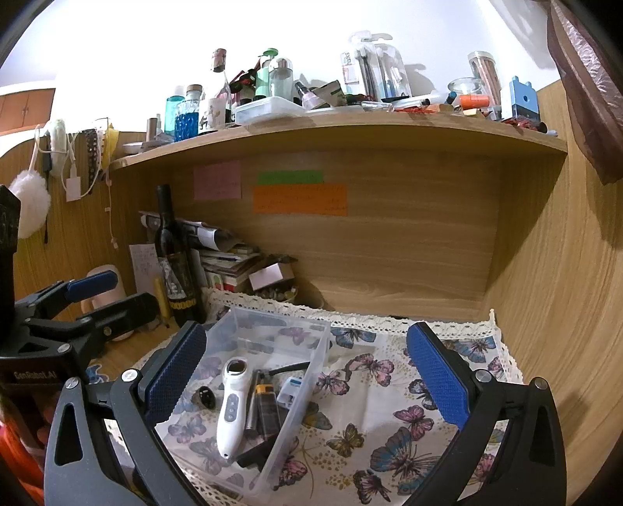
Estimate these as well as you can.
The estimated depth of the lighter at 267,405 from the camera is two hundred fifty millimetres.
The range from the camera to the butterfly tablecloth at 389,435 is two hundred fifteen millimetres.
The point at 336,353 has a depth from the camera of three hundred seventy-one millimetres.
